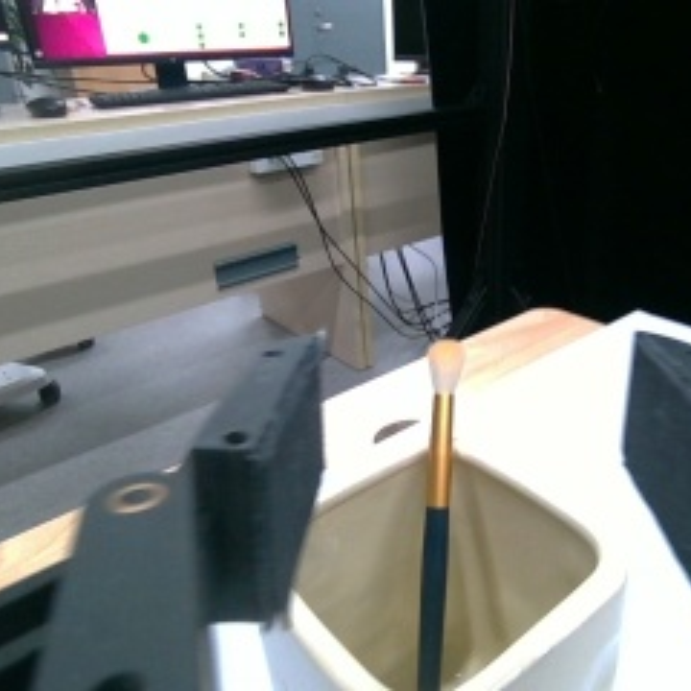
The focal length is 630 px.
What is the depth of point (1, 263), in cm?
112.2
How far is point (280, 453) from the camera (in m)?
0.08
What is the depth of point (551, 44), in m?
1.19
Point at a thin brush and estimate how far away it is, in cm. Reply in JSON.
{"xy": [447, 352], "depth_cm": 19.9}
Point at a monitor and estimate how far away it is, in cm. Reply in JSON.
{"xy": [82, 33], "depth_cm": 137.1}
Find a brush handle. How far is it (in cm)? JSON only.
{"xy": [436, 562], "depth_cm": 18.7}
